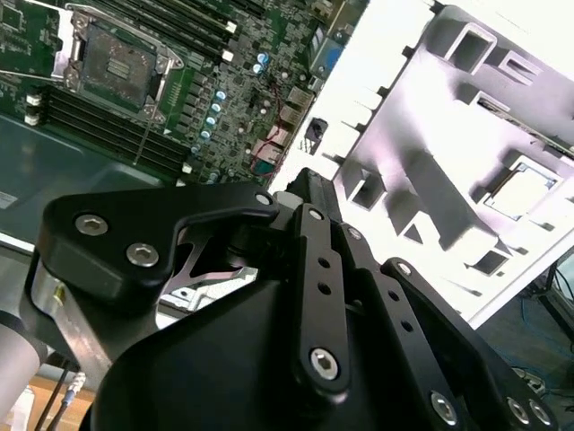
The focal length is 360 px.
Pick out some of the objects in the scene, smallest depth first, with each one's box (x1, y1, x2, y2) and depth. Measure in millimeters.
small black connector: [305, 118, 328, 155]; 186 mm
green computer motherboard: [0, 0, 368, 184]; 323 mm

